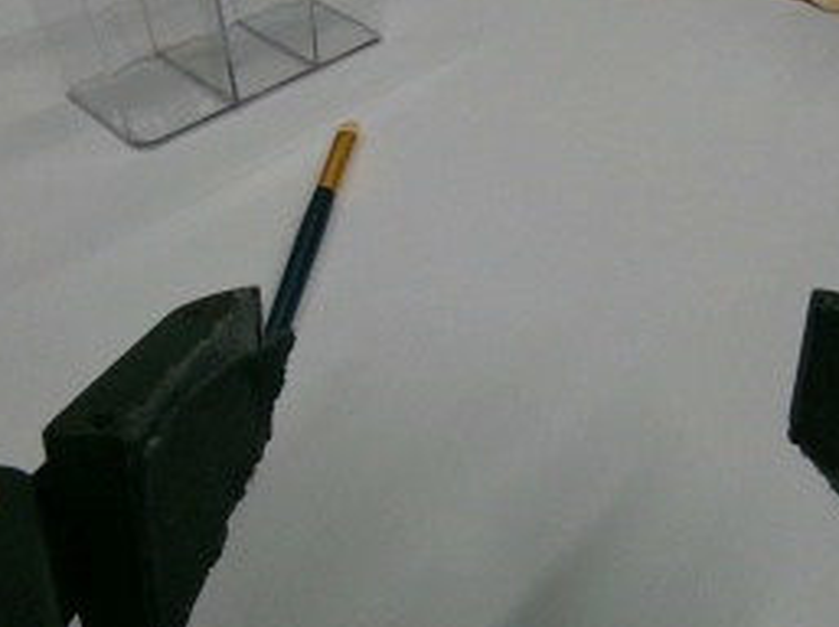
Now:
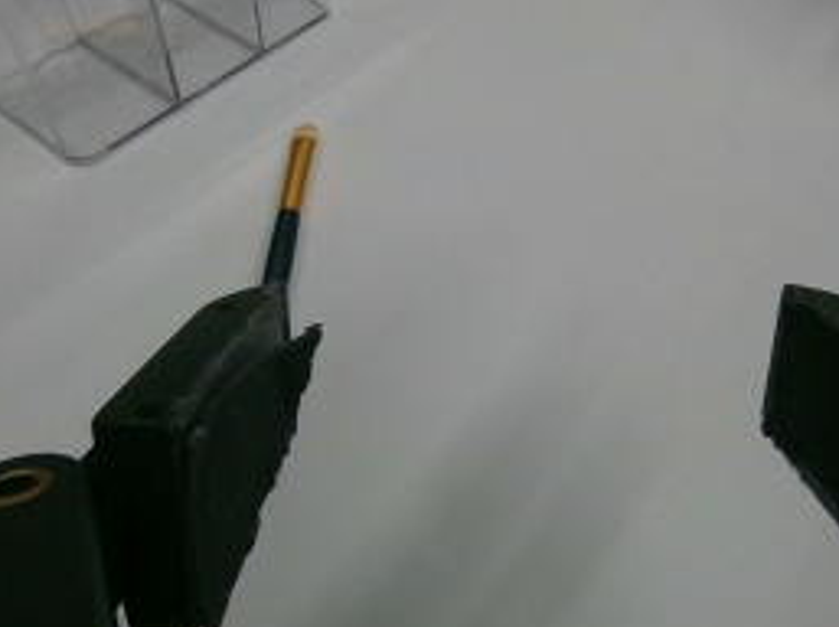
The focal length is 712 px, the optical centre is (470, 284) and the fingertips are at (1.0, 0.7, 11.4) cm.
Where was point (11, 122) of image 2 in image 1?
[87, 114]
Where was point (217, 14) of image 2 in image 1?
[280, 36]
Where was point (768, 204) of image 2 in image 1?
[808, 212]
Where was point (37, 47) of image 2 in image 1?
[121, 58]
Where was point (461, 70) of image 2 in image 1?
[502, 86]
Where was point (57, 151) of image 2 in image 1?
[124, 138]
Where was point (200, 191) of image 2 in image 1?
[246, 176]
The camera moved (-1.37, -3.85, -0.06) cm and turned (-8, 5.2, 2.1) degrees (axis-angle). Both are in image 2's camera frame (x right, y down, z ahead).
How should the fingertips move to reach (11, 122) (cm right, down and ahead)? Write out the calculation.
Same point in image 1: (87, 114)
Lens distortion: small
With the camera's turn undone = (87, 114) rotated by (8, -5.2, -2.1) degrees = (-30, 8)
Disparity in y = 8 - 122 = -114 px
Pixels from centre = 8 - 284 = -276 px
Depth = (focal length * move down - pixels from centre * move ahead) / disparity = (712 * (-3.85) - (-276) * (-0.06)) / (-114) = (-2741.2 - 16.56) / (-114) = -2757.76 / (-114) = 24.2 cm
Right of the camera ≈ -15.8 cm
Down from the camera ≈ -5.6 cm
Offset = (right, down, depth) - fingertips = (-15.8, -5.6, 24.2) - (1.0, 0.7, 11.4) = (-16.8, -6.3, 12.8) cm
Between the fingers? no
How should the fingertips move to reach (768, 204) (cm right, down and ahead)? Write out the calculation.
Same point in image 1: (808, 212)
Lens distortion: small
With the camera's turn undone = (808, 212) rotated by (8, -5.2, -2.1) degrees = (734, 103)
Disparity in y = 103 - 204 = -101 px
Pixels from centre = 103 - 284 = -181 px
Depth = (focal length * move down - pixels from centre * move ahead) / disparity = (712 * (-3.85) - (-181) * (-0.06)) / (-101) = (-2741.2 - 10.86) / (-101) = -2752.06 / (-101) = 27.2 cm
Right of the camera = (x - centre x) * depth / focal length = (768 - 470) * 27.2 / 712 = 11.4 cm
Down from the camera = (y - centre y) * depth / focal length = (204 - 284) * 27.2 / 712 = -3.1 cm
Offset = (right, down, depth) - fingertips = (11.4, -3.1, 27.2) - (1.0, 0.7, 11.4) = (10.4, -3.8, 15.8) cm
Between the fingers? no
